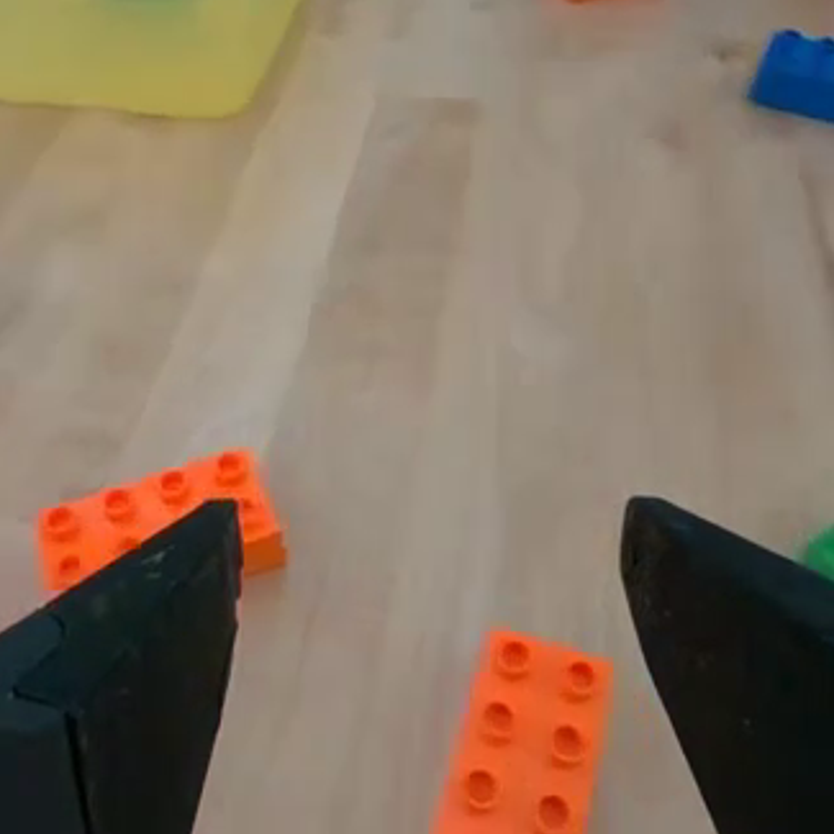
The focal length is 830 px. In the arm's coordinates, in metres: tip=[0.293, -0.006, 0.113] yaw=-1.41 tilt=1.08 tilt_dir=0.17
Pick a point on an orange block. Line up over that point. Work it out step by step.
Orange block: at (514, 804)
Where the gripper would land: (398, 817)
Gap right in the image ≈ 0.026 m
Gap up in the image ≈ -0.003 m
Image right, in the arm's axes = (cos(yaw), sin(yaw)) = (cos(-1.41), sin(-1.41)) = (0.160, -0.987)
Image up, in the arm's axes = (-sin(yaw), cos(yaw)) = (0.987, 0.160)
Move = gap right · image right + gap up · image up = 0.026 · (0.160, -0.987) + (-0.003) · (0.987, 0.160) = (0.001, -0.026) m
Target = tip + move = (0.293, -0.006) + (0.001, -0.026) = (0.294, -0.032) m
Distance to move = √(0.001² + (-0.026)²) = 0.026 m
Lined up to begin with (within 0.02 m)? 0.026 ≥ 0.02, so no
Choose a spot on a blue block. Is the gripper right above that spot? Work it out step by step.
Blue block: at (827, 83)
Where the gripper would land: (398, 817)
Gap right in the image ≈ 0.195 m
Gap up in the image ≈ 0.285 m
Image right, in the arm's axes = (cos(yaw), sin(yaw)) = (cos(-1.41), sin(-1.41)) = (0.160, -0.987)
Image up, in the arm's axes = (-sin(yaw), cos(yaw)) = (0.987, 0.160)
Move = gap right · image right + gap up · image up = 0.195 · (0.160, -0.987) + 0.285 · (0.987, 0.160) = (0.312, -0.147) m
Target = tip + move = (0.293, -0.006) + (0.312, -0.147) = (0.605, -0.153) m
Distance to move = √(0.312² + (-0.147)²) = 0.345 m
Lined up (within 0.02 m)? 0.345 ≥ 0.02, so no
